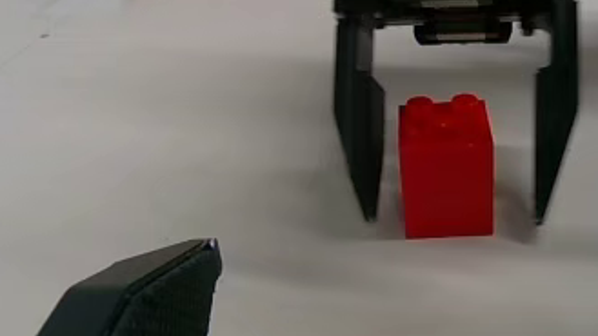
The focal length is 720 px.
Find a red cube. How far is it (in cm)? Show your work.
Pixel: (446, 166)
Opposite edges: (446, 102), (446, 237)
Apparent span = 237 - 102 = 135 px
True span ≈ 4.7 cm
Depth = focal length × true span / apparent span = 720 × 4.7 / 135 = 25.1 cm
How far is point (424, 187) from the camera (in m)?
0.240
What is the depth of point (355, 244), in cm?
26.0
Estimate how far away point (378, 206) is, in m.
0.272
